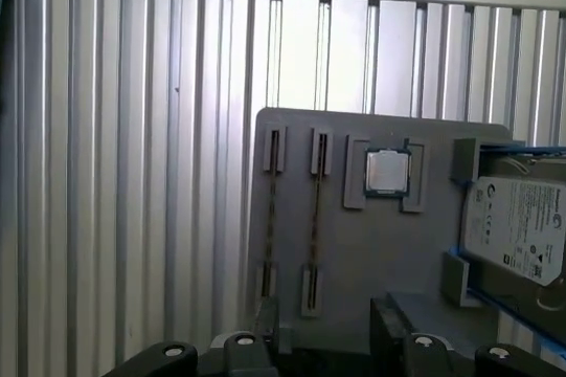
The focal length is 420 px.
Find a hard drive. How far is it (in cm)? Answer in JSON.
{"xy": [544, 239], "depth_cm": 23.5}
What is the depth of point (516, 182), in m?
0.263
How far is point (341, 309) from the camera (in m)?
0.338
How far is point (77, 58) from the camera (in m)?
0.326
